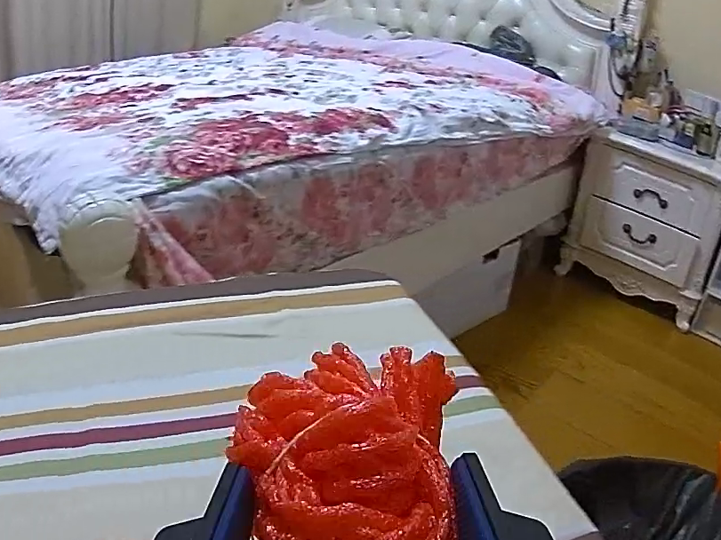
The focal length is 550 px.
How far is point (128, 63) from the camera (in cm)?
162.9
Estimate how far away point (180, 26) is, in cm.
272.1
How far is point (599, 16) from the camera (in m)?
1.661
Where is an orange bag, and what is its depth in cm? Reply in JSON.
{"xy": [354, 523], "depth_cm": 9.9}
